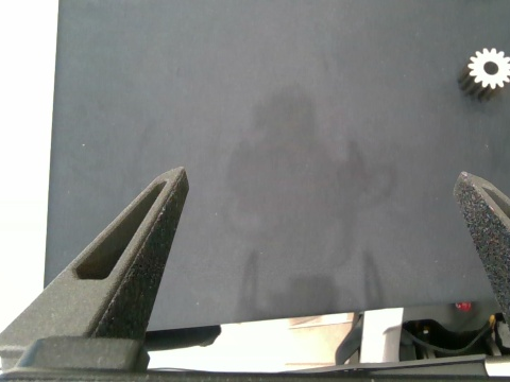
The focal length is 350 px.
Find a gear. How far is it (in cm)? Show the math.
Location: (488, 72)
Edges: (470, 58), (499, 87)
Size in pixels = √((499 − 470)² + (87 − 58)²) = 41 px
Physical size ≈ 3.9 cm
Distance = focal length × physical size / size in pixels = 350 × 3.9 / 41 = 33.3 cm
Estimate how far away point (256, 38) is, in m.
0.37
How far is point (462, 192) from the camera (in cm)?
12.1
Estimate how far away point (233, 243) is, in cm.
33.0
